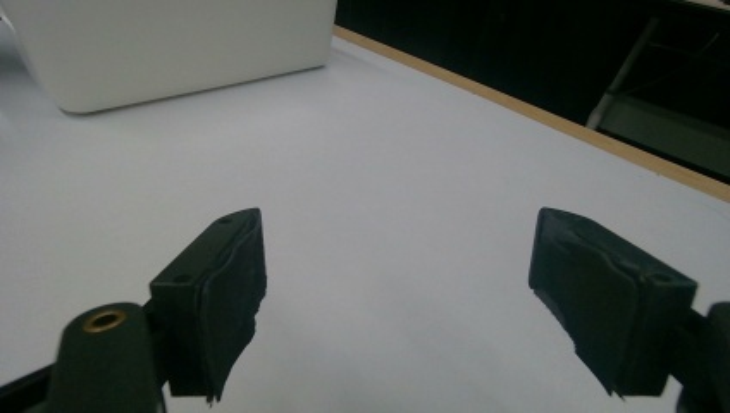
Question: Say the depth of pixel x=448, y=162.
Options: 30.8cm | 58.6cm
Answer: 30.8cm

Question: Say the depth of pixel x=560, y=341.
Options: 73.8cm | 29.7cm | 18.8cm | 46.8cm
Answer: 18.8cm

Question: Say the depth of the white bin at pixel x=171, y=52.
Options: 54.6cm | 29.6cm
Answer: 29.6cm

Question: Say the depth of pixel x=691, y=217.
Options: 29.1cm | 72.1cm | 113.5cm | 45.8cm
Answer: 29.1cm

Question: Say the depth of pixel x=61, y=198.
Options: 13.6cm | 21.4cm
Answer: 21.4cm

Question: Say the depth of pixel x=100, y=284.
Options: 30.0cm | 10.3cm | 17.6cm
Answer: 17.6cm

